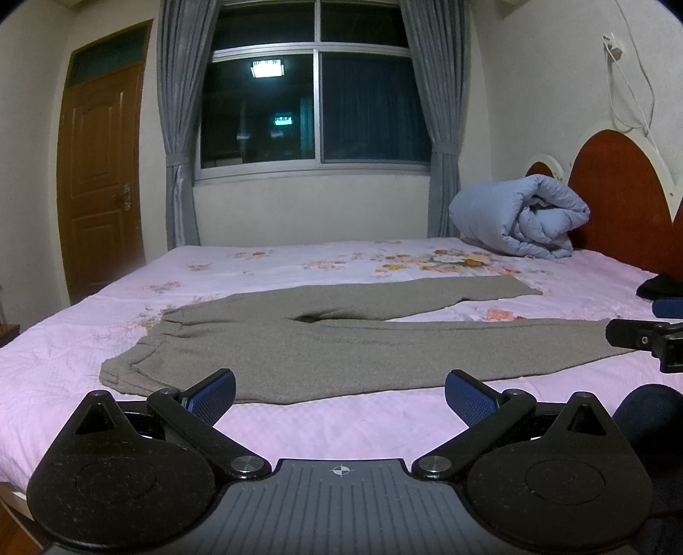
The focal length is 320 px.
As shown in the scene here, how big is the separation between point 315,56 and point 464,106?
1.082 m

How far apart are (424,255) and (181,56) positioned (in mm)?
1901

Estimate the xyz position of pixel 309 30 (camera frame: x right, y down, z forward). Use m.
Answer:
(-0.230, -1.847, 1.639)

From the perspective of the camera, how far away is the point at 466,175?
6.461ft

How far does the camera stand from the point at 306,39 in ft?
5.443

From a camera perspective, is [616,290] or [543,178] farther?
[543,178]

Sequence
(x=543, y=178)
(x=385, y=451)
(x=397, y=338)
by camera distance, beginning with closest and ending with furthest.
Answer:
(x=385, y=451) < (x=397, y=338) < (x=543, y=178)

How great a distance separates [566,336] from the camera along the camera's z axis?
1.424 ft

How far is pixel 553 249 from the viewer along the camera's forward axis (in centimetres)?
111.1

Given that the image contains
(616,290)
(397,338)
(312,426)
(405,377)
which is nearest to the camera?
(312,426)

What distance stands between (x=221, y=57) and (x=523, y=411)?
2.406 metres

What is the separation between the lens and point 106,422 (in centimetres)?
7.0

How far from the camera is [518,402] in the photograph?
0.278ft

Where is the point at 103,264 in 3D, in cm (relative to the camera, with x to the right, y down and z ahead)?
(-169.4, -22.9, 179.0)

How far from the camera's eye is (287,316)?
1.772ft

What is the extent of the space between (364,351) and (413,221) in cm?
175.0

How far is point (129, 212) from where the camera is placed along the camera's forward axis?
5.700ft

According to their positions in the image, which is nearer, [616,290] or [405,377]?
[405,377]

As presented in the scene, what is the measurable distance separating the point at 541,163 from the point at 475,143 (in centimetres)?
69.2

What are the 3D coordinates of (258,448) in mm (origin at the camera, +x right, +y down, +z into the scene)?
(-75, 134, 253)

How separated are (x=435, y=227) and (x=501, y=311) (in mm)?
1535

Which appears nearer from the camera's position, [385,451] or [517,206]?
[385,451]

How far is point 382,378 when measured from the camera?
1.190 ft
